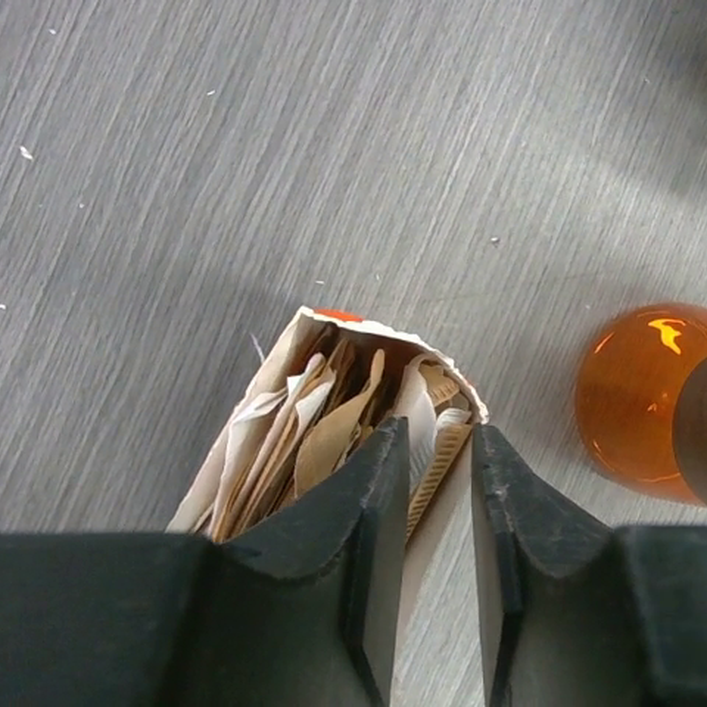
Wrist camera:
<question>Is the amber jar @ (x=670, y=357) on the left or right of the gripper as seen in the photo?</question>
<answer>right</answer>
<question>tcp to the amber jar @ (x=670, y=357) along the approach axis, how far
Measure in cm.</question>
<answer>~7.3 cm</answer>
